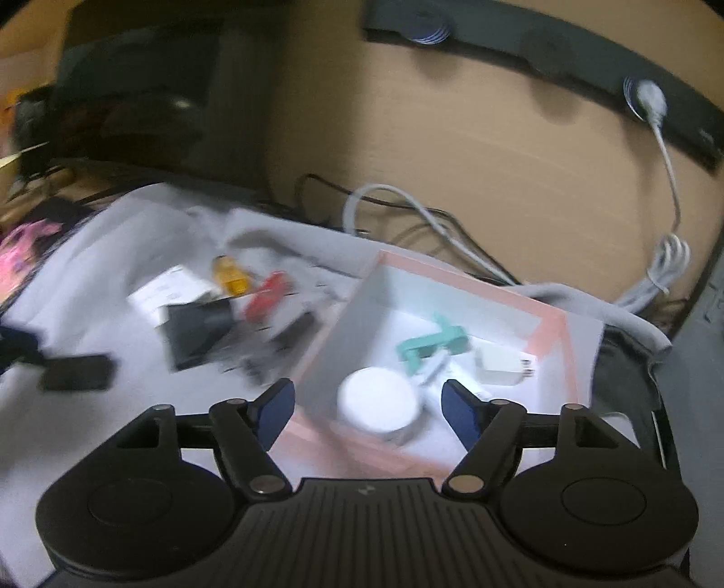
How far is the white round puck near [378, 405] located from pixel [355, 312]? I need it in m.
0.097 meters
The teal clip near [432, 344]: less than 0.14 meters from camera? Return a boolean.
false
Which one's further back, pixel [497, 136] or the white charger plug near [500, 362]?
pixel [497, 136]
